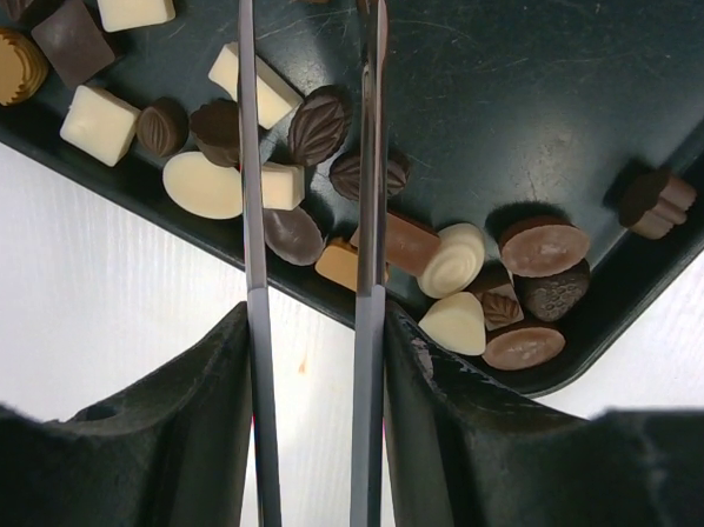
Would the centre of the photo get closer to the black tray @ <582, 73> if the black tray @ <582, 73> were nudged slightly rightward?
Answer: no
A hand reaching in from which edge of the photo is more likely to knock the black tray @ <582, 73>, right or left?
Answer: right
